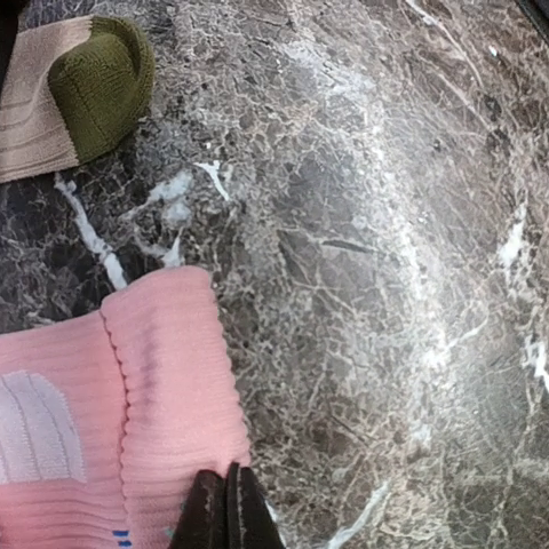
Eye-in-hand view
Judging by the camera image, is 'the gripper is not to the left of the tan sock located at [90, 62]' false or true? True
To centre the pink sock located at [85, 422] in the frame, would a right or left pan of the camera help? Left
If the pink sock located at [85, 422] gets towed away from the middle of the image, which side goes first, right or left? Left
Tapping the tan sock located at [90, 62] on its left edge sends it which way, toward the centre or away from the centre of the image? Toward the centre
